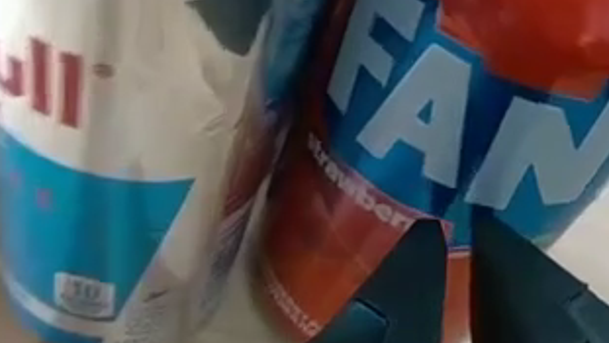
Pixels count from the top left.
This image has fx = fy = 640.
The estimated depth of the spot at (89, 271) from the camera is 5 in.
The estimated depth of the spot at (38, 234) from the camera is 5 in.
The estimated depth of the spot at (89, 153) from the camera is 4 in.
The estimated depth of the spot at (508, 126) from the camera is 4 in.
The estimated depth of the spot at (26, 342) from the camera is 8 in.
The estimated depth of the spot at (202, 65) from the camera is 4 in.
